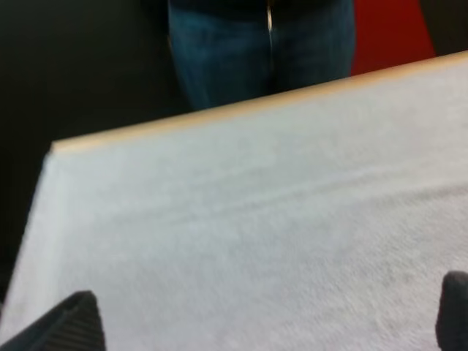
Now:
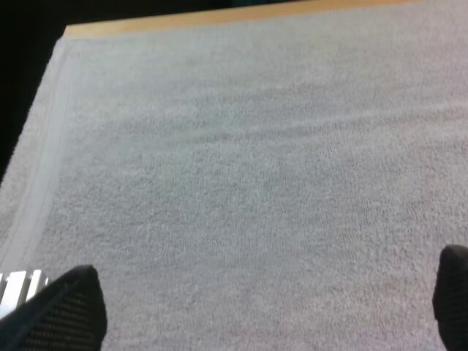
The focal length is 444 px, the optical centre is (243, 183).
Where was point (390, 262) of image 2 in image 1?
[328, 277]
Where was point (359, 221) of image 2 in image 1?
[303, 250]
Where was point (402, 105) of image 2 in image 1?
[330, 156]
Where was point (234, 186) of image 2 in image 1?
[206, 236]
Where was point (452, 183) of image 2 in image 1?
[370, 212]
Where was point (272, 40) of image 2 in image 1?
[225, 115]
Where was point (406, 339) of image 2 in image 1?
[343, 332]
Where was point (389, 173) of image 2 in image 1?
[323, 210]
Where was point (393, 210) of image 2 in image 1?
[328, 239]
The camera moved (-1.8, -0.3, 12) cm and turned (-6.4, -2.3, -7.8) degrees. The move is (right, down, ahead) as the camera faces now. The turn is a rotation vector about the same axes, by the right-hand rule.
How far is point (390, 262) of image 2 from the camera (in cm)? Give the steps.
Match in image 1: (328, 277)
Lens distortion: small
Without the rotation = (328, 277) rotated by (6.4, 2.3, 7.8) degrees = (335, 239)
Parallax in x = 335 - 390 = -55 px
Pixels from centre = 335 - 243 = 92 px
Depth = (focal length · move right - pixels from centre · move ahead) / parallax = (444 · (-1.8) - 92 · 12) / (-55) = (-799.2 - 1104) / (-55) = -1903.2 / (-55) = 34.6 cm
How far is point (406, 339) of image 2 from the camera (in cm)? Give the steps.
Match in image 1: (343, 332)
Lens distortion: small
Without the rotation = (343, 332) rotated by (6.4, 2.3, 7.8) degrees = (341, 293)
Parallax in x = 341 - 406 = -65 px
Pixels from centre = 341 - 243 = 98 px
Depth = (focal length · move right - pixels from centre · move ahead) / parallax = (444 · (-1.8) - 98 · 12) / (-65) = (-799.2 - 1176) / (-65) = -1975.2 / (-65) = 30.4 cm
